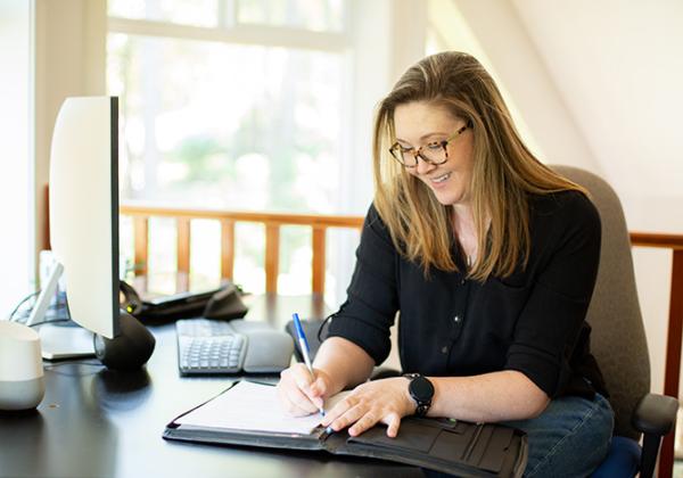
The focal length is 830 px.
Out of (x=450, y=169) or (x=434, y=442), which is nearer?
(x=434, y=442)

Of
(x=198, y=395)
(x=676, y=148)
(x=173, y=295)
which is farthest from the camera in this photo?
(x=676, y=148)

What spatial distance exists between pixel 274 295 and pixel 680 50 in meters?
2.40

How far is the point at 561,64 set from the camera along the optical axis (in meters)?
4.57

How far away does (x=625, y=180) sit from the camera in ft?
15.5

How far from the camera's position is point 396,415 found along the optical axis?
1.13 m

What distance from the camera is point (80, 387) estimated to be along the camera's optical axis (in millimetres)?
1313

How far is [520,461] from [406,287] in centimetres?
53

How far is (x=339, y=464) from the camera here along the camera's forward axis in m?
1.02

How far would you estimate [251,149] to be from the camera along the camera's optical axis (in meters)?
4.46

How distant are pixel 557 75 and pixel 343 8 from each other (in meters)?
1.28

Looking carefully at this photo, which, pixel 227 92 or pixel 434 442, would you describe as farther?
pixel 227 92

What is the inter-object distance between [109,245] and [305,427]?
0.40m

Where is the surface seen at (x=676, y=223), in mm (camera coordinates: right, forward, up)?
(1767, 4387, 81)

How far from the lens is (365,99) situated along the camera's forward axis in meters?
4.27

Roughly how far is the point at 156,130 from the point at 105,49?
1136mm

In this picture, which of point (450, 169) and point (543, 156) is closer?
point (450, 169)

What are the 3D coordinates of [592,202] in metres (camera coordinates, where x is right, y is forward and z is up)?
(0.48, 1.58, 0.07)

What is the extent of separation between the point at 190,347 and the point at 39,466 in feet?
1.76

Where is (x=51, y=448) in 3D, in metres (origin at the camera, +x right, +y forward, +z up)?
(-0.36, 1.04, -0.26)

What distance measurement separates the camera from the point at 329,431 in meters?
1.10

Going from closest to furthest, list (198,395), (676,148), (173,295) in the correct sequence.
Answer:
(198,395)
(173,295)
(676,148)

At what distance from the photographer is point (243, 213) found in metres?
3.18
